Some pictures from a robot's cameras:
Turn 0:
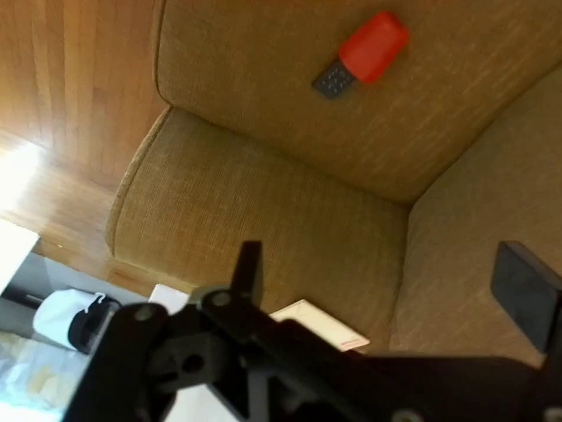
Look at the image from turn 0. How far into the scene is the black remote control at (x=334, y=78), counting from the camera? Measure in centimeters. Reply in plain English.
I'd say 70.7 cm.
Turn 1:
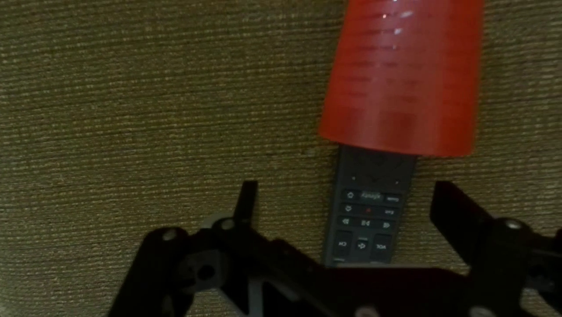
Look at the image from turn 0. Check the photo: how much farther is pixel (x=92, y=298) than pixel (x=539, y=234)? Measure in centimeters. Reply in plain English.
My estimate is 247.1 cm.
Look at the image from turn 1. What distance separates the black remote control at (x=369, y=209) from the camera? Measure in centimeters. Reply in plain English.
Around 19.7 cm.
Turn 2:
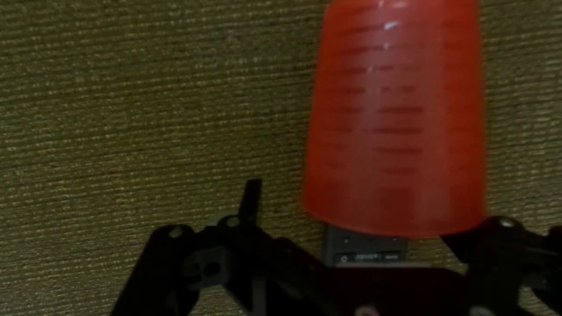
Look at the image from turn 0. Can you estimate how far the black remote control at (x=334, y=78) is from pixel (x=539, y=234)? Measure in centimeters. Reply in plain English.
Around 38.7 cm, point to point.
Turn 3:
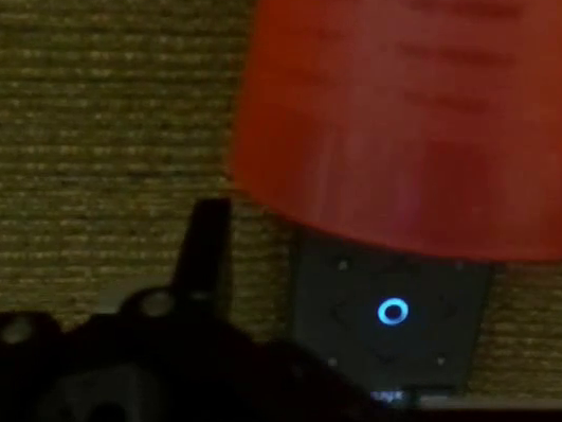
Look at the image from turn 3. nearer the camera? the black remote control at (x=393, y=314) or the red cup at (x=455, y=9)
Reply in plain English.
It's the red cup.
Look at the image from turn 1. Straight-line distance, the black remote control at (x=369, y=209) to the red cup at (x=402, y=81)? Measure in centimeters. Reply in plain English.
They're about 8.8 cm apart.
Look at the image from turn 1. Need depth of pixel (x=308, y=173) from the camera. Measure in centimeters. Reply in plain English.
21.0 cm from the camera.
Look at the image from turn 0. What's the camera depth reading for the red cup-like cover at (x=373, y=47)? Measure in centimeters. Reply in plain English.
I'd estimate 61.7 cm.
